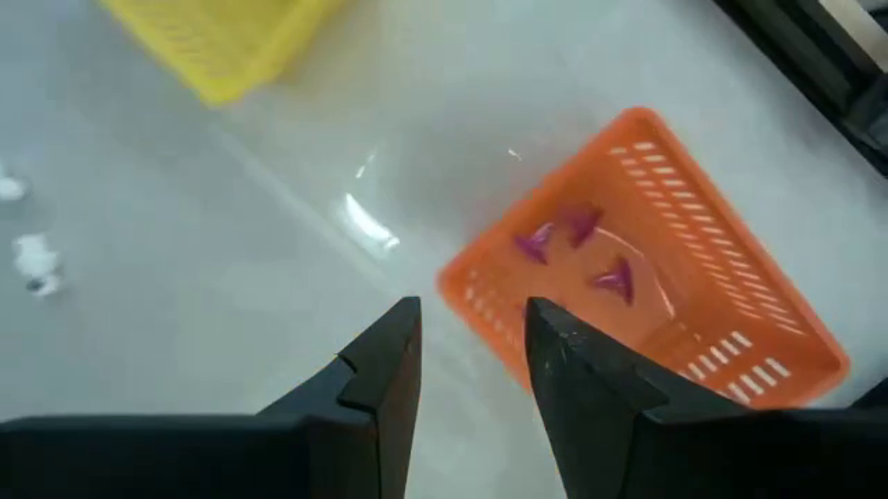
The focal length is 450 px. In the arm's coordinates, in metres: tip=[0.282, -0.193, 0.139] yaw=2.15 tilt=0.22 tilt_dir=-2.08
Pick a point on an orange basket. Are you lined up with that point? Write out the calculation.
Orange basket: pixel (625, 241)
Spot straight below the gripper: (487, 258)
Gap right in the image ≈ 0.073 m
Gap up in the image ≈ 0.001 m
Image right, in the arm's axes = (cos(yaw), sin(yaw)) = (cos(2.15), sin(2.15)) = (-0.547, 0.837)
Image up, in the arm's axes = (-sin(yaw), cos(yaw)) = (-0.837, -0.547)
Move = gap right * image right + gap up * image up = 0.073 * (-0.547, 0.837) + 0.001 * (-0.837, -0.547) = (-0.041, 0.061) m
Goal = tip + move = (0.282, -0.193) + (-0.041, 0.061) = (0.241, -0.132) m
Length of the move = sqrt((-0.041)^2 + 0.061^2) = 0.073 m
Lined up (within 0.02 m)? 0.073 >= 0.02, so no
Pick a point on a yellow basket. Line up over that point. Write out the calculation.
Yellow basket: pixel (229, 42)
Spot straight below the gripper: (487, 258)
Gap right in the image ≈ -0.130 m
Gap up in the image ≈ 0.101 m
Image right, in the arm's axes = (cos(yaw), sin(yaw)) = (cos(2.15), sin(2.15)) = (-0.547, 0.837)
Image up, in the arm's axes = (-sin(yaw), cos(yaw)) = (-0.837, -0.547)
Move = gap right * image right + gap up * image up = -0.130 * (-0.547, 0.837) + 0.101 * (-0.837, -0.547) = (-0.013, -0.164) m
Goal = tip + move = (0.282, -0.193) + (-0.013, -0.164) = (0.269, -0.357) m
Length of the move = sqrt((-0.013)^2 + (-0.164)^2) = 0.165 m
Lined up before the move (within 0.02 m)? 0.165 >= 0.02, so no
